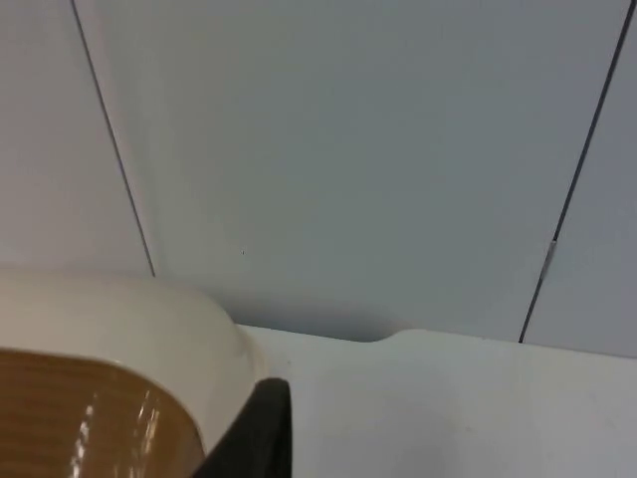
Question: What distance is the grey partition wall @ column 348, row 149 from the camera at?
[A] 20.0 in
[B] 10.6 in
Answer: [A] 20.0 in

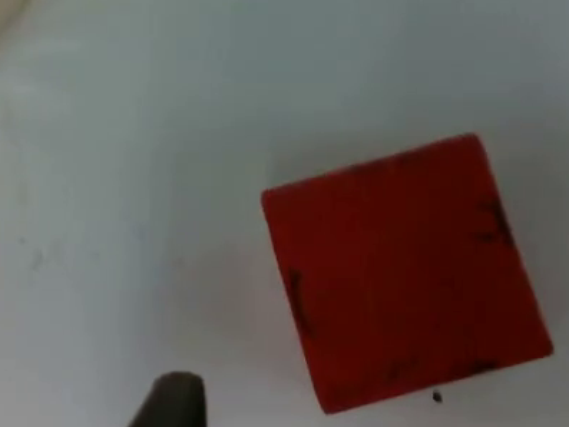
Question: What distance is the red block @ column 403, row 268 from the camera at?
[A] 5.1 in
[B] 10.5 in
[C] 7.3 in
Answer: [C] 7.3 in

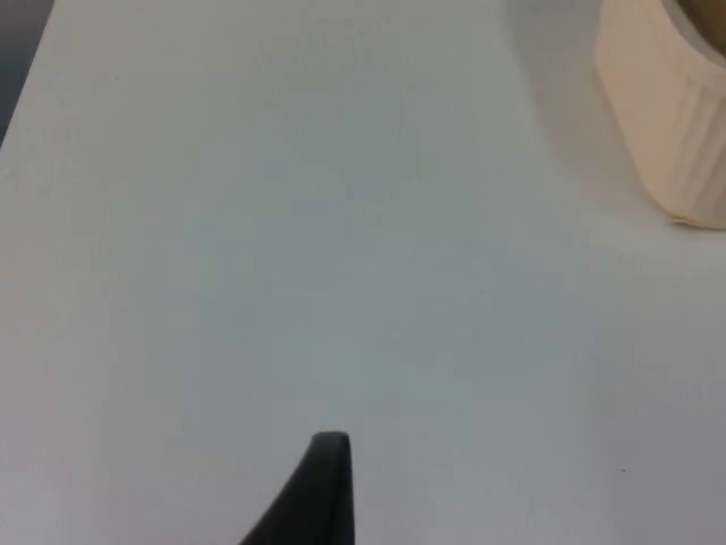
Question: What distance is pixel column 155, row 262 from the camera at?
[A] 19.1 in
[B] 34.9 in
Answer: [A] 19.1 in

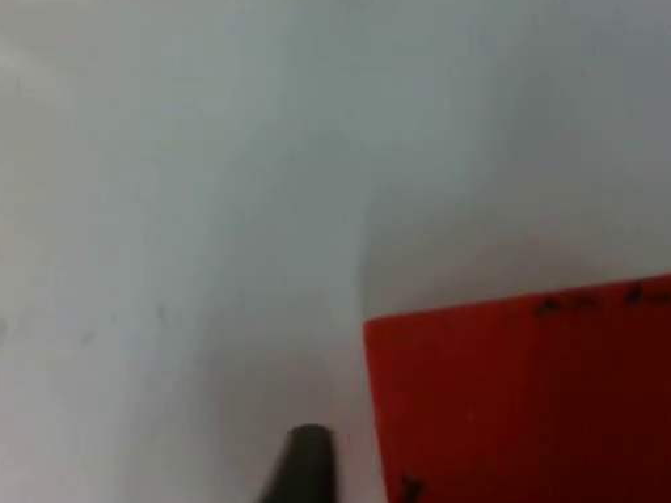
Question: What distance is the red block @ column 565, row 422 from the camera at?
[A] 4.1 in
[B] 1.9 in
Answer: [A] 4.1 in

